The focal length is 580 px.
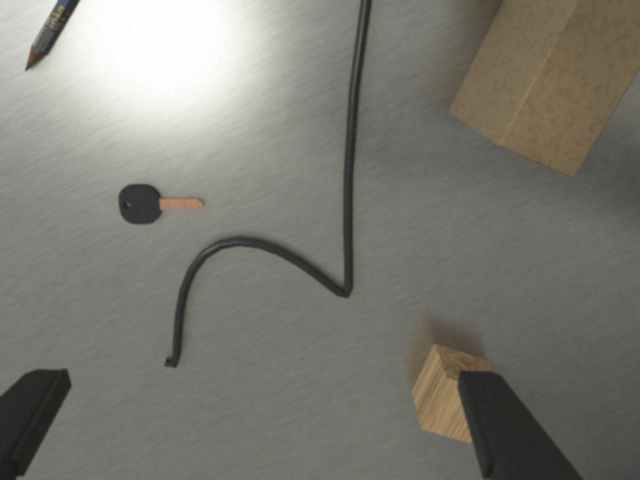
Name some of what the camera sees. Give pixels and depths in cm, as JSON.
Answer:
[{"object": "key", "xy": [149, 203], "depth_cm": 32.8}, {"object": "block", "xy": [443, 392], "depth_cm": 33.3}, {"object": "box", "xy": [551, 77], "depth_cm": 21.8}]

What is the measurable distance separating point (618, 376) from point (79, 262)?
1.126 feet

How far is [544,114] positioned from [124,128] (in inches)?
8.43

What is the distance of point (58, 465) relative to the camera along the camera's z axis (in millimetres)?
397

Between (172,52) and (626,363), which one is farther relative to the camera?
(626,363)

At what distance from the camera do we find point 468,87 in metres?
0.294

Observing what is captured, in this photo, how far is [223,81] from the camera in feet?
1.009

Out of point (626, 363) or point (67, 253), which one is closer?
point (67, 253)

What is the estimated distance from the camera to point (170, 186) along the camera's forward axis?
32.8 cm

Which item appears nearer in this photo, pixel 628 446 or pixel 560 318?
pixel 560 318

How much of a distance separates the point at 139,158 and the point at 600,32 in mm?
232

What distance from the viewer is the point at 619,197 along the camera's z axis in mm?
331

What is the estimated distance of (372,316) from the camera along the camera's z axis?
0.358 metres

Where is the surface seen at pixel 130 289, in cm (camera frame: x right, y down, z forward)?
(-11.4, 3.0, 35.0)

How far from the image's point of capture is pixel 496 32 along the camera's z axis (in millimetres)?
285

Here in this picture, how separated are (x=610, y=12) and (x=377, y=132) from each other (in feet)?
0.434

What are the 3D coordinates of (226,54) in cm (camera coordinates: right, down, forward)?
(-4.9, -9.7, 30.3)

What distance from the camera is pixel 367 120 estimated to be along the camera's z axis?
315mm
